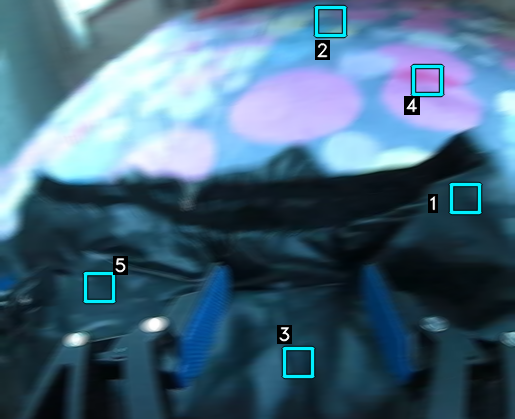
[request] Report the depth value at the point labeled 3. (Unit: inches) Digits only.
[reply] 4.9
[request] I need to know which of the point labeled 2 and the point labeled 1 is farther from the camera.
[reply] point labeled 2
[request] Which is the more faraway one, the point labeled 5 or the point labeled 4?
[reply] point labeled 4
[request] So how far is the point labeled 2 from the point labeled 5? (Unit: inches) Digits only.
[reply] 25.5
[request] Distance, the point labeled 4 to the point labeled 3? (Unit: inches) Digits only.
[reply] 12.9
